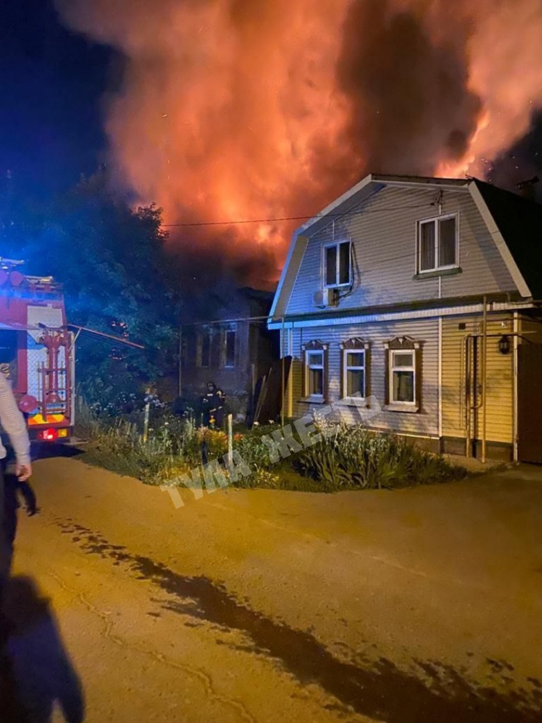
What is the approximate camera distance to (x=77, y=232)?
17016mm

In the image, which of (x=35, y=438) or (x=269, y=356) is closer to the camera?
(x=35, y=438)

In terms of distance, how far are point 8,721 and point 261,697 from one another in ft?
4.65

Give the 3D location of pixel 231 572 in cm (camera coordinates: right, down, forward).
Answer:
(-38, 201, 524)

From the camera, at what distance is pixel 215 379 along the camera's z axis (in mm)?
21453

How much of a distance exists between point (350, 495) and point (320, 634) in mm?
4080

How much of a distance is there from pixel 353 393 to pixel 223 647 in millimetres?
10675

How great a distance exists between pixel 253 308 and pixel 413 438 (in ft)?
31.8

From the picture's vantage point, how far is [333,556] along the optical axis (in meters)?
5.65

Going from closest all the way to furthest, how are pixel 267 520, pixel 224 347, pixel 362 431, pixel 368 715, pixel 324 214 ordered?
pixel 368 715 → pixel 267 520 → pixel 362 431 → pixel 324 214 → pixel 224 347

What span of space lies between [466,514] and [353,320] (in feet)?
23.8

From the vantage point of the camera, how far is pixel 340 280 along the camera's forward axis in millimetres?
14430

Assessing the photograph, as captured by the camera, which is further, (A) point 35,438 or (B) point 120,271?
(B) point 120,271

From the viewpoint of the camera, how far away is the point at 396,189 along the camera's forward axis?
13.2 m

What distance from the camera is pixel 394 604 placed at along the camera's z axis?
15.1ft

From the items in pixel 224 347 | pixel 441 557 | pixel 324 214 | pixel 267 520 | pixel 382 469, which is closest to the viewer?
pixel 441 557

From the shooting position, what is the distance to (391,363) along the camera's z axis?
43.0 ft

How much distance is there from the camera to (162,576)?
5.09 m

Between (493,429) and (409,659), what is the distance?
8.21 meters

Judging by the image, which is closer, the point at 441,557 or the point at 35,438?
the point at 441,557

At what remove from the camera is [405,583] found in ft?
16.5

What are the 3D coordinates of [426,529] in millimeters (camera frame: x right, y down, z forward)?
(1855, 1999, 6527)

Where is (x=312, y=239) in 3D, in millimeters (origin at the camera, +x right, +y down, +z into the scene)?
(1165, -3403, 15250)
